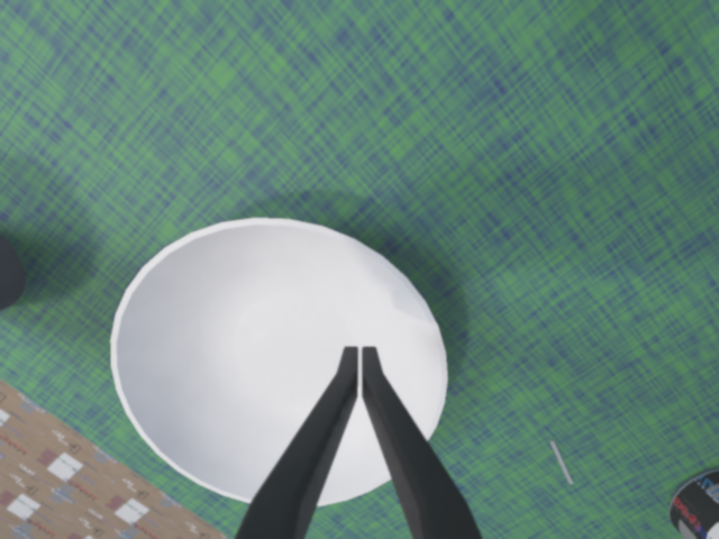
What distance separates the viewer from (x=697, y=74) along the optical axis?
180 mm

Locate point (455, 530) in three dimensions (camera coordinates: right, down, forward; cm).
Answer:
(2.0, 5.5, 7.2)

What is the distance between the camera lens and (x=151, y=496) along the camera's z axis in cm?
125.7

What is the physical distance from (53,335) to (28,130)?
0.133 m

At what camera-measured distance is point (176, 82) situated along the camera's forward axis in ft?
0.609

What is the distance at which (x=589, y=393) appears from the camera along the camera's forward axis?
0.242 m

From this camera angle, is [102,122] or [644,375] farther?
[644,375]

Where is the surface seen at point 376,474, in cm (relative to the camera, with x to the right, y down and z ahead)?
(1.1, 13.1, 21.8)

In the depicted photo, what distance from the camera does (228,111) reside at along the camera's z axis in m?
0.190

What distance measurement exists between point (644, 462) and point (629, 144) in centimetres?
23.6

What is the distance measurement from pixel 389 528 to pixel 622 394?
211 mm

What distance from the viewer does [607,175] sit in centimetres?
19.7

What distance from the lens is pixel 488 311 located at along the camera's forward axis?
0.734ft

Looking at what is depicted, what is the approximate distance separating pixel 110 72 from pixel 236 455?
243 mm

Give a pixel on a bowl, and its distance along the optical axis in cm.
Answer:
(267, 350), 23.1 cm

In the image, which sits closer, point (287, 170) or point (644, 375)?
point (287, 170)

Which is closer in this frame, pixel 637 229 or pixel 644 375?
pixel 637 229

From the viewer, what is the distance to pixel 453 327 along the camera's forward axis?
0.747ft
